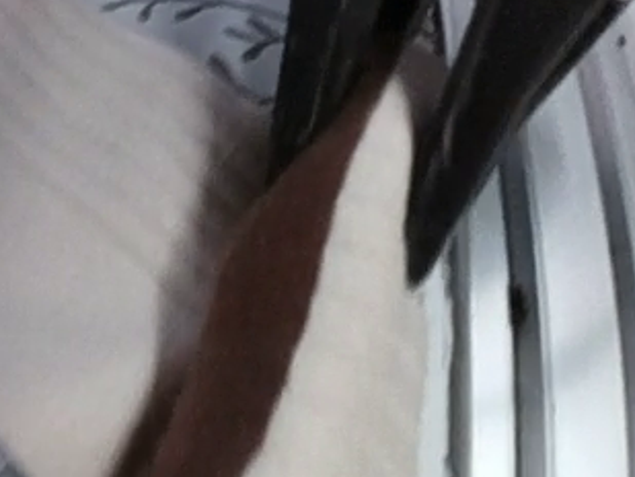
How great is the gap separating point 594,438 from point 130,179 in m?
0.10

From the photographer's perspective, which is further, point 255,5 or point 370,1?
point 255,5

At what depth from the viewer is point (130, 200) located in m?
0.12

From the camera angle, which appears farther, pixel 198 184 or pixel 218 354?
pixel 198 184

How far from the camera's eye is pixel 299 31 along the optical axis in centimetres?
9.2

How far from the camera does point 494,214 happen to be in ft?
0.49

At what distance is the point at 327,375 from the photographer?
0.08 m

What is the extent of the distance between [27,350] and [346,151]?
0.06 metres

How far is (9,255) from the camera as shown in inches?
4.25

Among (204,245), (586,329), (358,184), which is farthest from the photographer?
(586,329)

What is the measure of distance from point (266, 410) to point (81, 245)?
5.1cm

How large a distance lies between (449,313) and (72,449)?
7.4 cm

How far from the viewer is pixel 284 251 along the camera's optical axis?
9.0cm

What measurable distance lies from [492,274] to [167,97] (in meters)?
0.07

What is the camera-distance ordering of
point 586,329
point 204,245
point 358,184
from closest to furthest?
point 358,184, point 204,245, point 586,329

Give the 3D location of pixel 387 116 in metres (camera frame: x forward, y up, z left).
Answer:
(0.093, 0.016, -0.009)

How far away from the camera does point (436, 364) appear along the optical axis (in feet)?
0.42

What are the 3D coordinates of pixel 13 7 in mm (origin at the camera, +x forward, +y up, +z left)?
(126, 47, 60)

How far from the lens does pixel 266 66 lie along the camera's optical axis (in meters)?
0.15

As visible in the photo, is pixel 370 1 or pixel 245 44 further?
pixel 245 44

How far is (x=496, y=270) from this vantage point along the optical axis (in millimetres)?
142

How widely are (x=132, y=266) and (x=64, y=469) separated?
3.5cm

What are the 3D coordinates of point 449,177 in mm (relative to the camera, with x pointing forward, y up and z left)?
(91, 8, -17)
